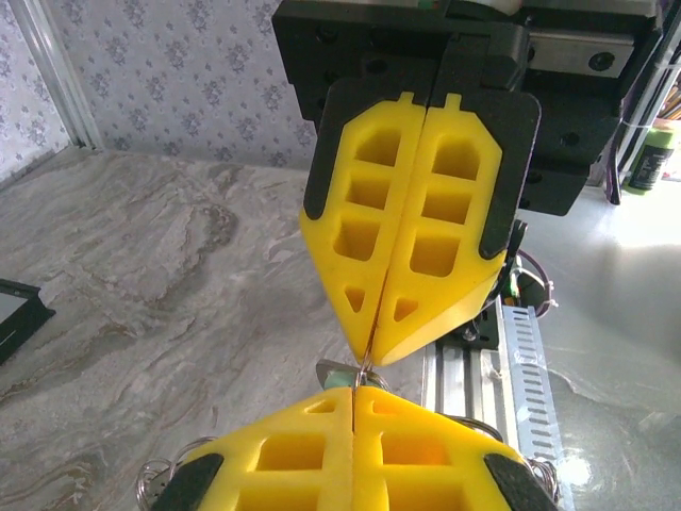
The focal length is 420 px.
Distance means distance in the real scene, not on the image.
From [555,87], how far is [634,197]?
2.336ft

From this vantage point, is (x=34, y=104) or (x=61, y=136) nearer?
(x=34, y=104)

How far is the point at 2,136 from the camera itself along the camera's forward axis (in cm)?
71.5

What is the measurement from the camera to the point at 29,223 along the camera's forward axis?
2.045ft

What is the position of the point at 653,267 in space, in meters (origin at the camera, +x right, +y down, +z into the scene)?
(0.422, 0.016, 0.565)

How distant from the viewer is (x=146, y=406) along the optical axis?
406 mm

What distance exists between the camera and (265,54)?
71.2 cm

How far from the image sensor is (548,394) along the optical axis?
423 mm

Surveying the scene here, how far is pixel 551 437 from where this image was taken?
1.277ft

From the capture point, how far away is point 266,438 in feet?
0.229

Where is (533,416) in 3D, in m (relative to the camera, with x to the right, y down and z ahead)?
(0.184, 0.157, 0.405)

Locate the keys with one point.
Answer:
(338, 373)

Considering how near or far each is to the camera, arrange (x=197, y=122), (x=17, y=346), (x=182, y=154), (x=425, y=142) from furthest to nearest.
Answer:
1. (x=182, y=154)
2. (x=197, y=122)
3. (x=17, y=346)
4. (x=425, y=142)

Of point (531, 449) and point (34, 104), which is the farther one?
point (34, 104)

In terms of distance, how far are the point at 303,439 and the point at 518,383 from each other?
0.420m

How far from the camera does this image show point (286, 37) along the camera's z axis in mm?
124

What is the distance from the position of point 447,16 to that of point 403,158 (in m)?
0.049

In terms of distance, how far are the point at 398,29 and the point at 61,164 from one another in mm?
850
